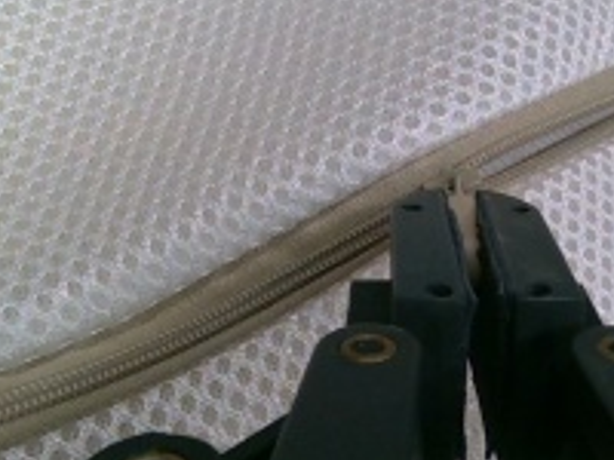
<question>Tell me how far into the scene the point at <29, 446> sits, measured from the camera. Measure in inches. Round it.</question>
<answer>4 inches</answer>
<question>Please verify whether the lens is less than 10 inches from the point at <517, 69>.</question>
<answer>yes</answer>
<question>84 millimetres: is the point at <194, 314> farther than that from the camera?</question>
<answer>yes</answer>
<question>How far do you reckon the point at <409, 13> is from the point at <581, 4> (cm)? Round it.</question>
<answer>5 centimetres</answer>
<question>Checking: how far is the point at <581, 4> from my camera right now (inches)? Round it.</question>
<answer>6 inches</answer>
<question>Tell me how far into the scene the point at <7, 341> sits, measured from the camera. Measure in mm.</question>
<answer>109 millimetres</answer>
